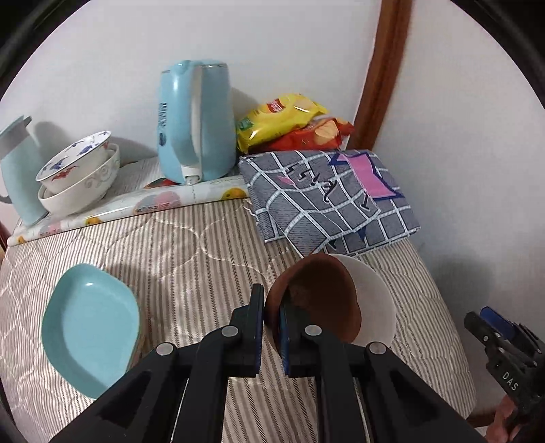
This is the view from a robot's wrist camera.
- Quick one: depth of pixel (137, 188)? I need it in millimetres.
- 328 millimetres.
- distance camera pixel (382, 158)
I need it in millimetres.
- 483 millimetres.
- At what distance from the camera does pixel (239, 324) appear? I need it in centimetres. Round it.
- 8 centimetres.
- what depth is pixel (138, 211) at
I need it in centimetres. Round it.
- 28 centimetres.
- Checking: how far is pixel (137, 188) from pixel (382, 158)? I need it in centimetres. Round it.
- 59 centimetres.
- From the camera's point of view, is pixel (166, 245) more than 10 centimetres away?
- Yes.
